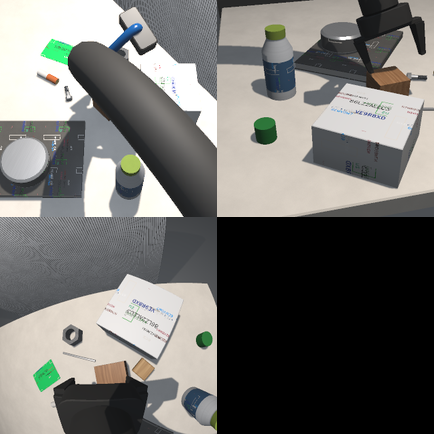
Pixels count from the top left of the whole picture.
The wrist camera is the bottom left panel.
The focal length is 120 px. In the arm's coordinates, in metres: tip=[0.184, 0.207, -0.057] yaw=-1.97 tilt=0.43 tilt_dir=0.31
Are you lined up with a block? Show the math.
Block: at (111, 373)
Spot straight below the gripper: (103, 380)
Error right in the image ≈ 0.013 m
Error up in the image ≈ 0.011 m
Image right, in the arm's axes = (cos(yaw), sin(yaw)) = (cos(-1.97), sin(-1.97)) = (-0.389, -0.921)
Image up, in the arm's axes = (-sin(yaw), cos(yaw)) = (0.921, -0.389)
Move = error right × image right + error up × image up = 0.013 × (-0.389, -0.921) + 0.011 × (0.921, -0.389) = (0.005, -0.016) m
Goal = tip + move = (0.184, 0.207) + (0.005, -0.016) = (0.189, 0.191) m
Length of the move = √(0.005² + (-0.016)²) = 0.017 m
Lined up (within 0.02 m)? 0.017 < 0.02, so yes
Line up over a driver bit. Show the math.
Driver bit: at (79, 357)
Spot straight below the gripper: (103, 380)
Error right in the image ≈ -0.063 m
Error up in the image ≈ 0.039 m
Image right, in the arm's axes = (cos(yaw), sin(yaw)) = (cos(-1.97), sin(-1.97)) = (-0.389, -0.921)
Image up, in the arm's axes = (-sin(yaw), cos(yaw)) = (0.921, -0.389)
Move = error right × image right + error up × image up = -0.063 × (-0.389, -0.921) + 0.039 × (0.921, -0.389) = (0.060, 0.043) m
Goal = tip + move = (0.184, 0.207) + (0.060, 0.043) = (0.244, 0.250) m
Length of the move = √(0.060² + 0.043²) = 0.074 m
Already lined up (within 0.02 m)? 0.074 ≥ 0.02, so no
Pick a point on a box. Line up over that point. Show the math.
Box: at (141, 315)
Spot straight below the gripper: (103, 380)
Error right in the image ≈ 0.063 m
Error up in the image ≈ 0.094 m
Image right, in the arm's axes = (cos(yaw), sin(yaw)) = (cos(-1.97), sin(-1.97)) = (-0.389, -0.921)
Image up, in the arm's axes = (-sin(yaw), cos(yaw)) = (0.921, -0.389)
Move = error right × image right + error up × image up = 0.063 × (-0.389, -0.921) + 0.094 × (0.921, -0.389) = (0.062, -0.095) m
Goal = tip + move = (0.184, 0.207) + (0.062, -0.095) = (0.246, 0.112) m
Length of the move = √(0.062² + (-0.095)²) = 0.113 m
Already lined up (within 0.02 m)? 0.113 ≥ 0.02, so no
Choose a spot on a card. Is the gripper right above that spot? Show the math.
Card: at (46, 376)
Spot straight below the gripper: (103, 380)
Error right in the image ≈ -0.162 m
Error up in the image ≈ -0.010 m (measured parallel to the ground, though from here the point appears above the landing spot)
Image right, in the arm's axes = (cos(yaw), sin(yaw)) = (cos(-1.97), sin(-1.97)) = (-0.389, -0.921)
Image up, in the arm's axes = (-sin(yaw), cos(yaw)) = (0.921, -0.389)
Move = error right × image right + error up × image up = -0.162 × (-0.389, -0.921) + (-0.010) × (0.921, -0.389) = (0.054, 0.153) m
Goal = tip + move = (0.184, 0.207) + (0.054, 0.153) = (0.238, 0.360) m
Length of the move = √(0.054² + 0.153²) = 0.162 m
Lined up (within 0.02 m)? 0.162 ≥ 0.02, so no
